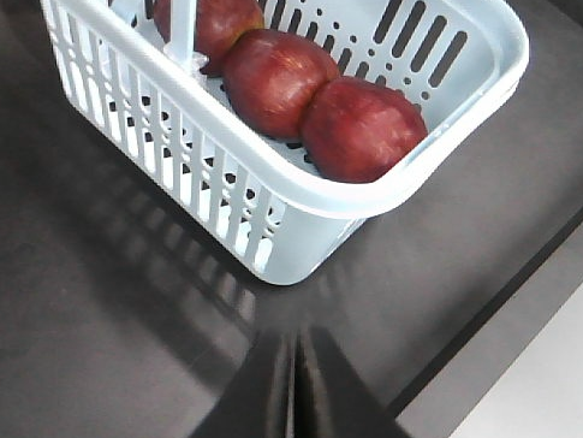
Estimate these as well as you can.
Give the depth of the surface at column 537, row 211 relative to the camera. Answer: 469 millimetres
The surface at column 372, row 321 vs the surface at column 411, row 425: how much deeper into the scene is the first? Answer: 87 millimetres
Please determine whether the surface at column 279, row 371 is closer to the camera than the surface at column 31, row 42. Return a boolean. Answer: True
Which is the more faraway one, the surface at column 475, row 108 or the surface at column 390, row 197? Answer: The surface at column 475, row 108
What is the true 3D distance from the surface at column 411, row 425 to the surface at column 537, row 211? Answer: 240 millimetres
